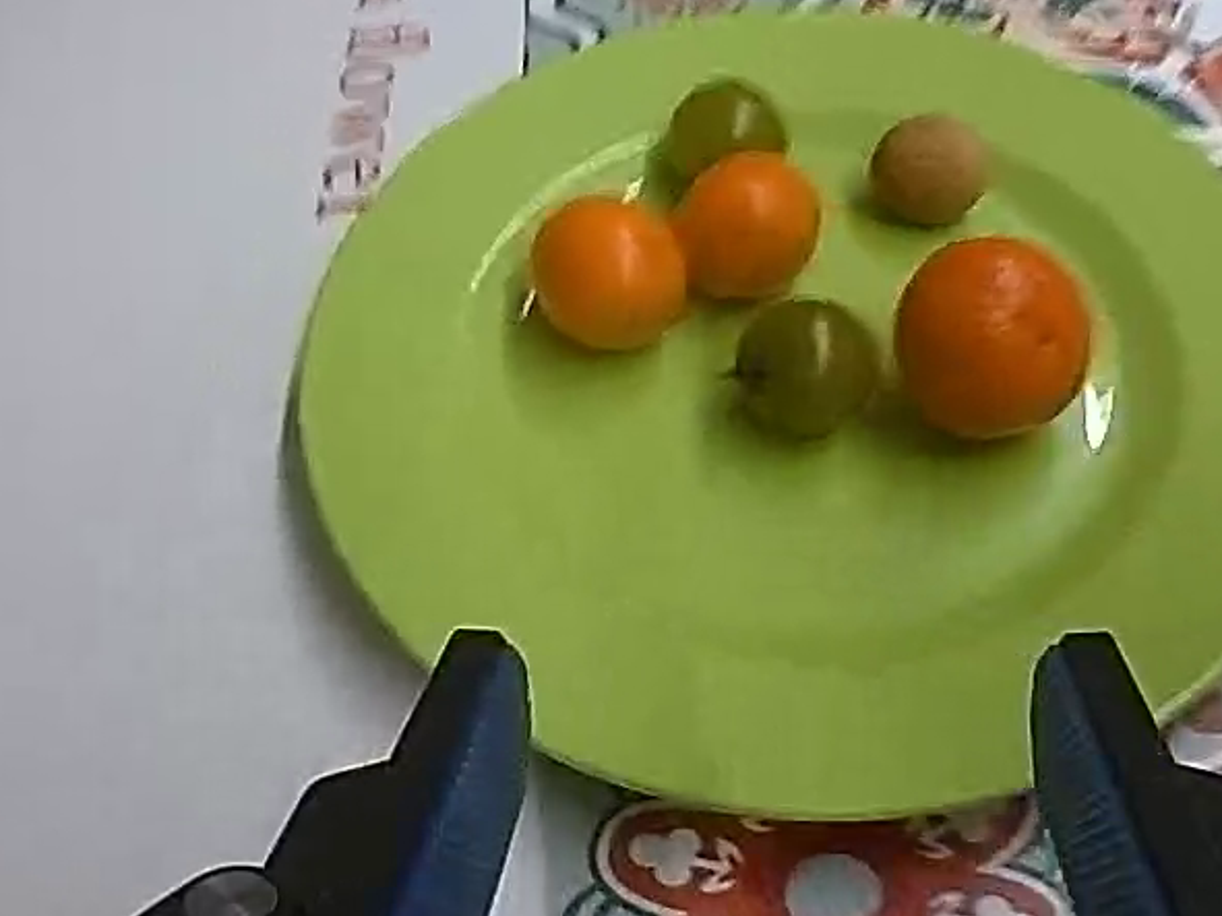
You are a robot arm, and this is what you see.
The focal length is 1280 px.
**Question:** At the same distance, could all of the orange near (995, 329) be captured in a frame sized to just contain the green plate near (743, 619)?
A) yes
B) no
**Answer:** A)

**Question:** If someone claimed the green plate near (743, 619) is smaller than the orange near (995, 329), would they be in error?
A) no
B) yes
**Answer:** B)

